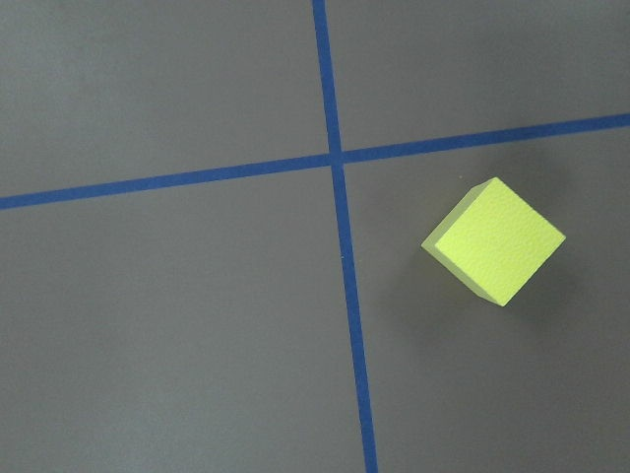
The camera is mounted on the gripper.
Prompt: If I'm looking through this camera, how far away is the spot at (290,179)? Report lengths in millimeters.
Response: roughly 372 mm

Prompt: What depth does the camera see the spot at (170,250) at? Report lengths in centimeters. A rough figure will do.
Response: roughly 38 cm

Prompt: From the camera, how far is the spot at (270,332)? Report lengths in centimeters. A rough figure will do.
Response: roughly 38 cm

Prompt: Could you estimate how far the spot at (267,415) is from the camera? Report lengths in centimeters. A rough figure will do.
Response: roughly 38 cm

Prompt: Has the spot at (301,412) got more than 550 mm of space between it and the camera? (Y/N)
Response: N

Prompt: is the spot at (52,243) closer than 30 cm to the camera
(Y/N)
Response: N

